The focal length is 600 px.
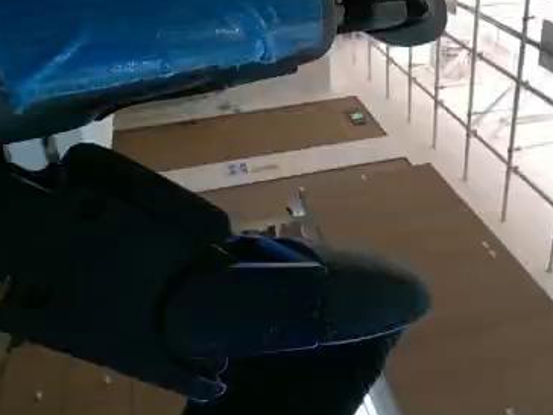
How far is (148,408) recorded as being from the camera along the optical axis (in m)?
2.616

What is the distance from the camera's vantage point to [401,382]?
265.8cm

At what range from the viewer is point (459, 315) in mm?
2953

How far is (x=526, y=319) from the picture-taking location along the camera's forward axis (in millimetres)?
2881

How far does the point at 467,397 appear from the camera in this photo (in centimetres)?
254.7

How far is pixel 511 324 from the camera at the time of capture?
113.03 inches

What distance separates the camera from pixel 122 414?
2.598 metres

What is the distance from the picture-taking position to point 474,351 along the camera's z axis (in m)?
2.748

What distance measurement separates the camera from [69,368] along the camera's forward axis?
283.4cm
